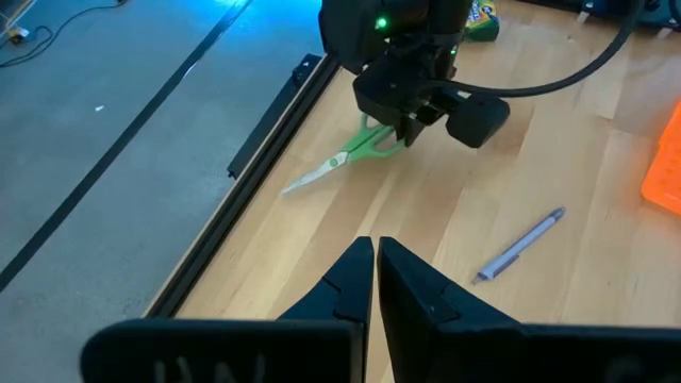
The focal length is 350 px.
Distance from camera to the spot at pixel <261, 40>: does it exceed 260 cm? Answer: nope
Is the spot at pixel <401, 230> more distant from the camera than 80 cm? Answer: nope
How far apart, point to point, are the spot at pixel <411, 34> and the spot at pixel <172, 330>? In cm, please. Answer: 32
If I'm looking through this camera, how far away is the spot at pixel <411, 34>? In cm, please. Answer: 30
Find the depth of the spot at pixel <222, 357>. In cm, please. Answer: 3
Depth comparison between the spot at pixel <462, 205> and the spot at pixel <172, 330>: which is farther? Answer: spot at pixel <462, 205>
